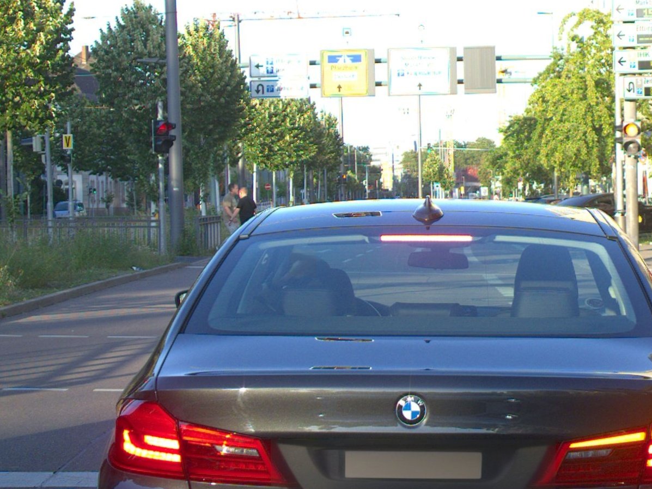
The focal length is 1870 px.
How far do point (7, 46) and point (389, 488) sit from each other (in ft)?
102

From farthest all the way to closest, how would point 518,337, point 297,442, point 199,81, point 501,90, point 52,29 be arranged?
1. point 501,90
2. point 199,81
3. point 52,29
4. point 518,337
5. point 297,442

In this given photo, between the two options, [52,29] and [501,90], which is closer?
[52,29]

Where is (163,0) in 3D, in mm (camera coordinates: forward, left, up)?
(52407, 4560, 6793)

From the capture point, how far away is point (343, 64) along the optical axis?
7508 centimetres

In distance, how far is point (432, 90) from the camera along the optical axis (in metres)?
74.8

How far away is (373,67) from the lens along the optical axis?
7499cm

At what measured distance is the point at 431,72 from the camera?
7479cm

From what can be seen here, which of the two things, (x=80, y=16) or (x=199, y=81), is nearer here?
(x=80, y=16)

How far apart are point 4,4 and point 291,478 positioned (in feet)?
101

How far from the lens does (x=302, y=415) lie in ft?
14.9

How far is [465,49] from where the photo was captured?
7469 cm

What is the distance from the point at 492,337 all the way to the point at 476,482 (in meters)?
0.61

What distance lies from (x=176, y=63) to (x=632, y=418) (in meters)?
47.7

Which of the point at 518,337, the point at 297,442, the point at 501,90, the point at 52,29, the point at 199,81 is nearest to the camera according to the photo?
the point at 297,442

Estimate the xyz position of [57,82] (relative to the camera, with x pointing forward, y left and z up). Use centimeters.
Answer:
(3469, 496, 298)

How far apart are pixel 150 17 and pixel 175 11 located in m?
0.79

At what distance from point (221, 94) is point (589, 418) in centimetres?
5788

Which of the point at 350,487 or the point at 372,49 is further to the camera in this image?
the point at 372,49

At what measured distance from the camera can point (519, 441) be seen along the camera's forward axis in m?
4.53

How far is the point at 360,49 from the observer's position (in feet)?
246

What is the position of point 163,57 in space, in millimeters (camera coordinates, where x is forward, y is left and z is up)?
(51361, 4446, 5093)

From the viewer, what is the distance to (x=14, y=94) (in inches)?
1362
